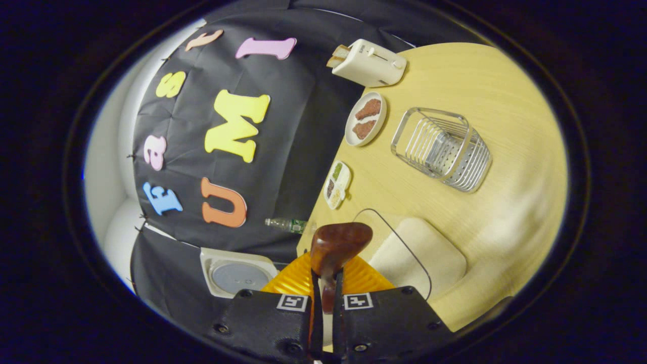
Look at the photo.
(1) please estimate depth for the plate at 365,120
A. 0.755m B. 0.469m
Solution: B.
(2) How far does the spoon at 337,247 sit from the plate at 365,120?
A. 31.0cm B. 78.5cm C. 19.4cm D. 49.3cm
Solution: D.
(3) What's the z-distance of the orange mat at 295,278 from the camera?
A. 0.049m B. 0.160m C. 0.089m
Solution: C.
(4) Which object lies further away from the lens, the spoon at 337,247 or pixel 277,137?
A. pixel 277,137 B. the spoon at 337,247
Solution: A.
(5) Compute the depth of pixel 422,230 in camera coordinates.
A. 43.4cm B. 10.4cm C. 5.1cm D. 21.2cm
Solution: D.
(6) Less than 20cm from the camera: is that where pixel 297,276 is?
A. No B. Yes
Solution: B.
